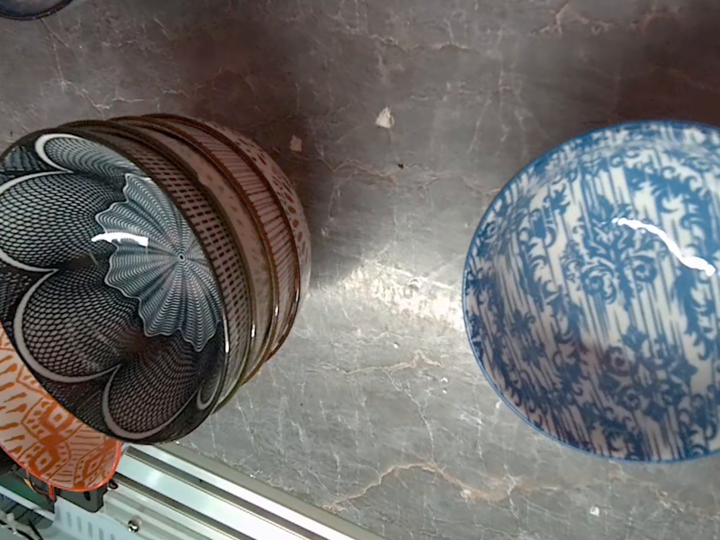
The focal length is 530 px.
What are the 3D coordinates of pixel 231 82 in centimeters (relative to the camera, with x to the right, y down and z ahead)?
(-6.3, -8.6, 27.0)

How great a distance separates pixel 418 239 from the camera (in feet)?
0.85

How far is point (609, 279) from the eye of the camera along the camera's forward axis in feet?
0.74

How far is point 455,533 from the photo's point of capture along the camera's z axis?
0.31 metres

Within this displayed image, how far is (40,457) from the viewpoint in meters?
0.32

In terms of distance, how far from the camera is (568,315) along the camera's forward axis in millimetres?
230

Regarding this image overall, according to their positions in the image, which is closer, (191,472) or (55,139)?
(55,139)

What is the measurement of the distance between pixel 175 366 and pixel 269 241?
78 millimetres

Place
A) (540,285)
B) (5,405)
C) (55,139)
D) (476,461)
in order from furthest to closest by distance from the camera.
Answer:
(5,405) → (476,461) → (540,285) → (55,139)

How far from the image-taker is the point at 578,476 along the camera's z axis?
269mm

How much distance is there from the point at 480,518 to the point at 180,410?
0.18m

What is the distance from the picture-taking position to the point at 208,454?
36.3 centimetres

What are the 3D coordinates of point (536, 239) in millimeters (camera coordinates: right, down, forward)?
(74, -12, 221)

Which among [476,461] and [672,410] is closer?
[672,410]

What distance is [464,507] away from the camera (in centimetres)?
30.2

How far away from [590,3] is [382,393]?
200mm

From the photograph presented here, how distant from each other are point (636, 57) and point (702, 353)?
112 mm

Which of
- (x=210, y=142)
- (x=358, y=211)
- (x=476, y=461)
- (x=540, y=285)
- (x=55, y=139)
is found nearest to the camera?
(x=55, y=139)

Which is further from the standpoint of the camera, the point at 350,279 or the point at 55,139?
the point at 350,279

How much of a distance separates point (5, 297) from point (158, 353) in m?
0.06

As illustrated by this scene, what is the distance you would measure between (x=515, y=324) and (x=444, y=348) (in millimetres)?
59

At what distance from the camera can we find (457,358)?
0.895ft

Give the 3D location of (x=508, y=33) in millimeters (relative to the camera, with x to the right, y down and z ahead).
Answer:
(61, -90, 218)
